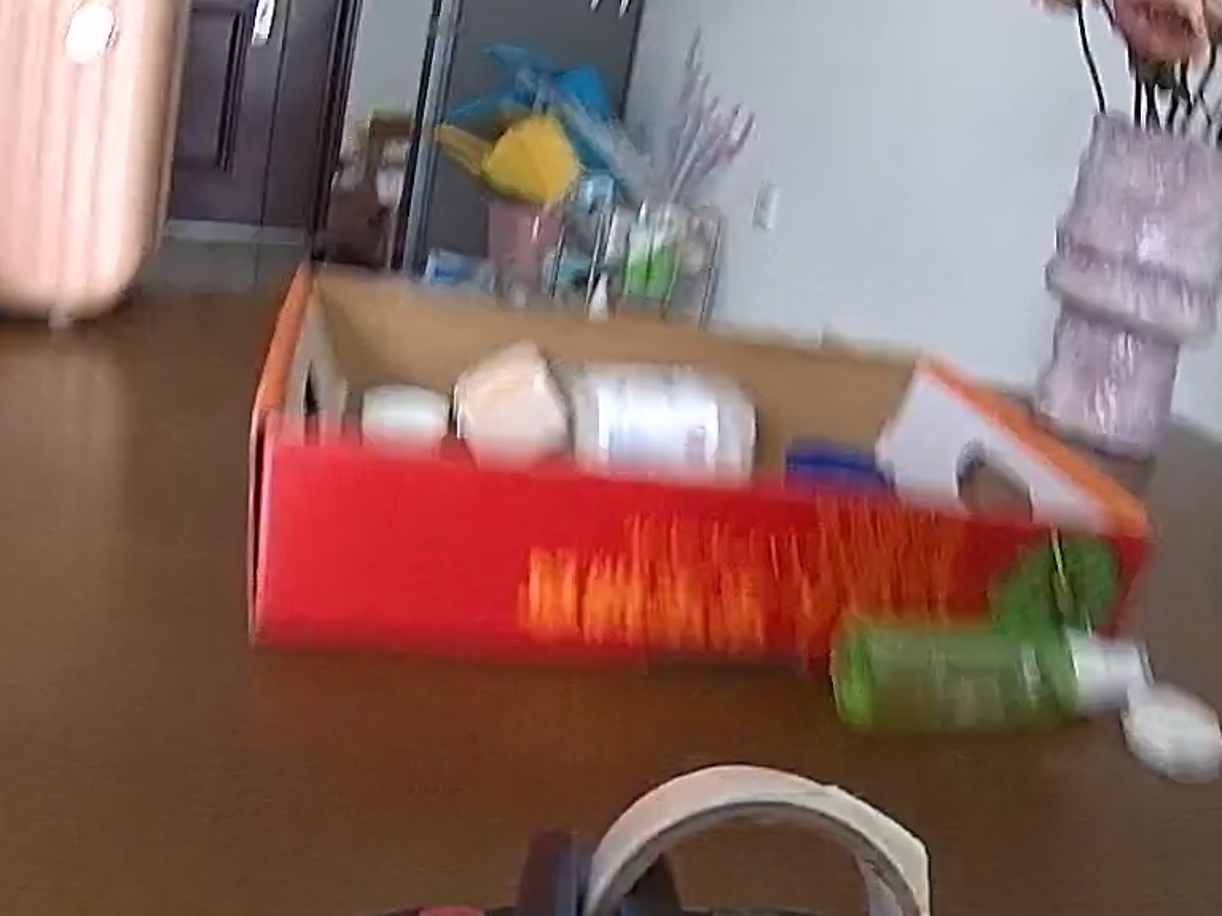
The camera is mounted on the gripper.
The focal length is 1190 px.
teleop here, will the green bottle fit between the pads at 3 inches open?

Yes

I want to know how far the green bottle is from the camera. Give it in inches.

15.1 inches

